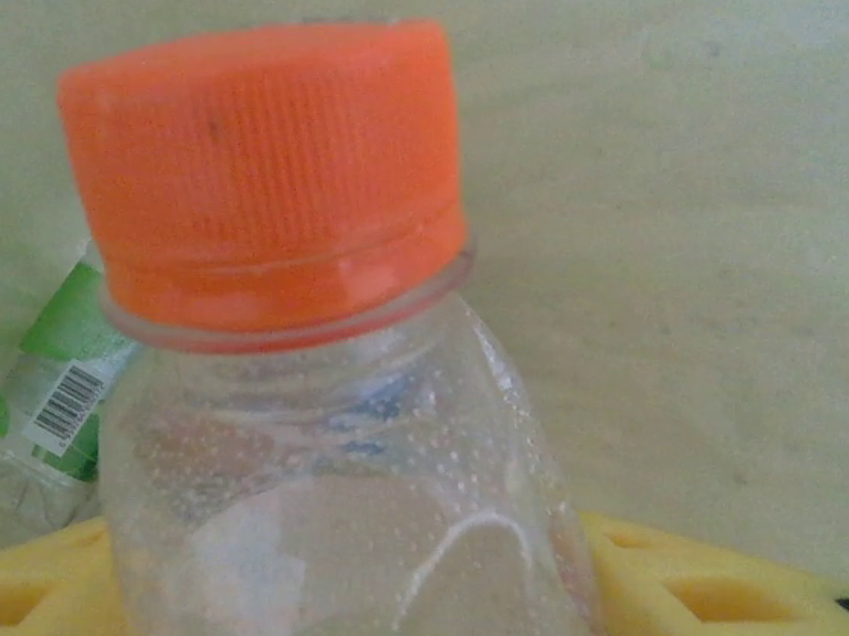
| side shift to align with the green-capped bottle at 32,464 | left: 12.2 cm |
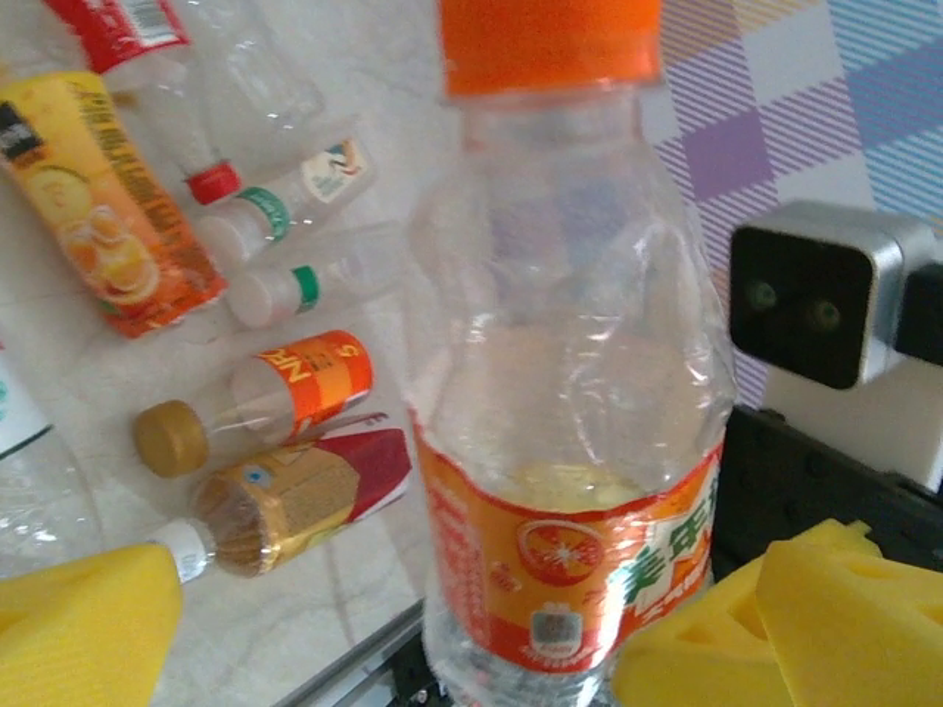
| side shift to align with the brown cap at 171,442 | left: 15.1 cm |
